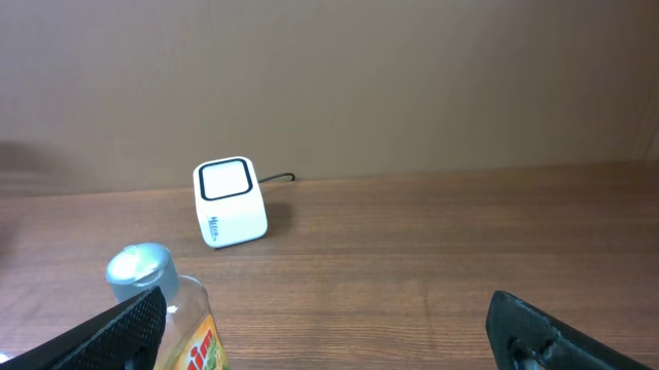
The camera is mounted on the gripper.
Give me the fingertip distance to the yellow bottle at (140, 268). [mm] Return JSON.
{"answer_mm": 119}

